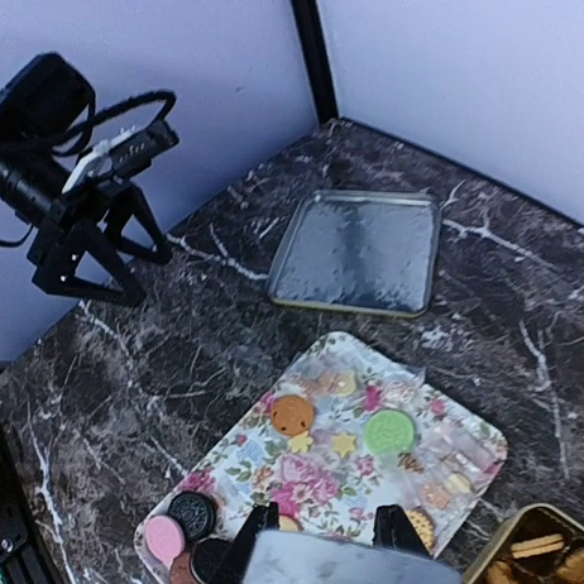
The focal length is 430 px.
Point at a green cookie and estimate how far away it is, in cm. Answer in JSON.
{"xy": [389, 429], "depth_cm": 36.6}
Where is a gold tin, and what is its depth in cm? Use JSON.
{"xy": [535, 521], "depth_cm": 26.4}
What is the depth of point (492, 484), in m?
0.331
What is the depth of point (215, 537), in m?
0.338
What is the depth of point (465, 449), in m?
0.342
